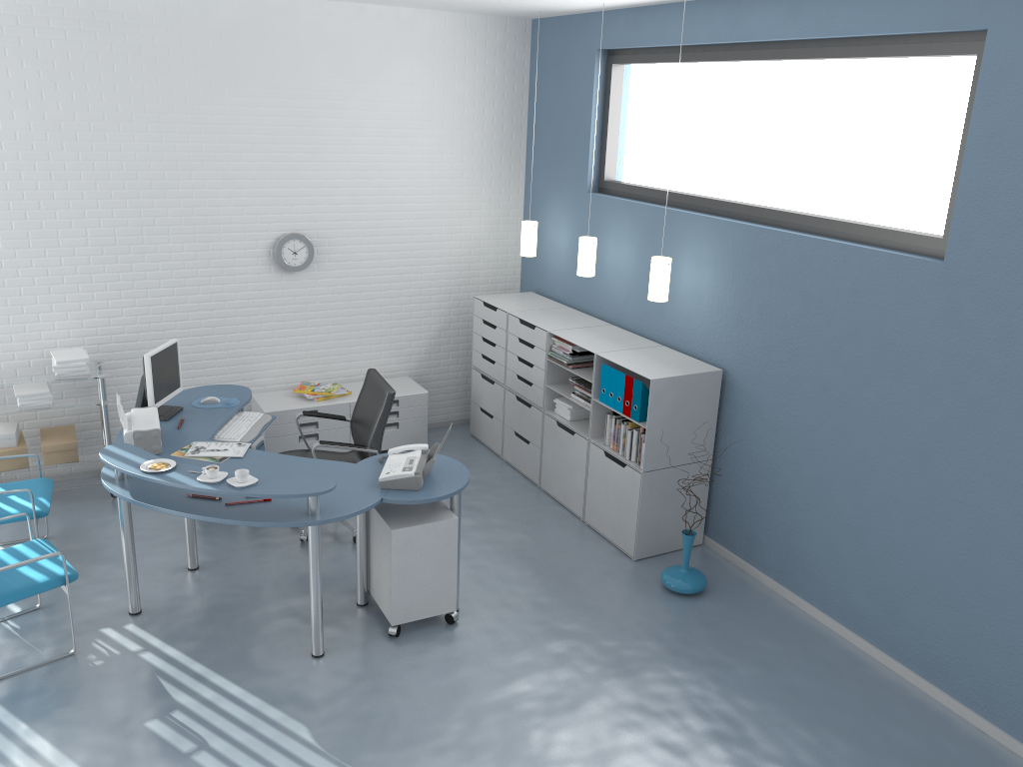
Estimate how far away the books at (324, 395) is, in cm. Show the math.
Edge pixels: (305, 398), (350, 392)
Actual span ≈ 33.3 cm
Span in the image = √((350 − 305)² + (398 − 392)²) = 45 px
Focal length ≈ 890 px
Distance = focal length × actual span / span in the image = 890 × 33.3 / 45 = 658.6 cm
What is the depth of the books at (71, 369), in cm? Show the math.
Edge pixels: (52, 371), (90, 370)
Actual span ≈ 23.8 cm
Span in the image = √((90 − 52)² + (371 − 370)²) = 38 px
Distance = focal length × actual span / span in the image = 890 × 23.8 / 38 = 557.4 cm
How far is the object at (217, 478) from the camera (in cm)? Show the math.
Edge pixels: (196, 478), (227, 475)
Actual span ≈ 14.2 cm
Span in the image = √((227 − 196)² + (478 − 475)²) = 31 px
Distance = focal length × actual span / span in the image = 890 × 14.2 / 31 = 407.7 cm
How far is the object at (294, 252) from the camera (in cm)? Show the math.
Edge pixels: (274, 252), (314, 252)
Actual span ≈ 28.9 cm
Span in the image = 314 − 274 = 40 px
Distance = focal length × actual span / span in the image = 890 × 28.9 / 40 = 643.0 cm
